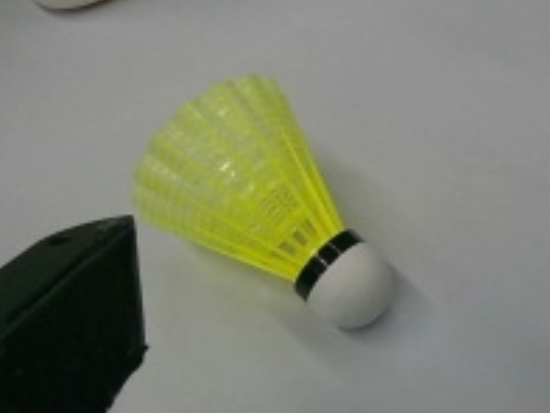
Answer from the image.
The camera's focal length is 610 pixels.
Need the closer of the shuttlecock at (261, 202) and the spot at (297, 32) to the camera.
the shuttlecock at (261, 202)
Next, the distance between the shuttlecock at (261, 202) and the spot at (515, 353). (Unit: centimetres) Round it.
9cm
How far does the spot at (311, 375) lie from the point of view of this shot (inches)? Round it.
7in
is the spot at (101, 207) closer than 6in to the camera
no
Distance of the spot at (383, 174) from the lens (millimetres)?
232mm
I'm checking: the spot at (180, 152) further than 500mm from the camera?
no
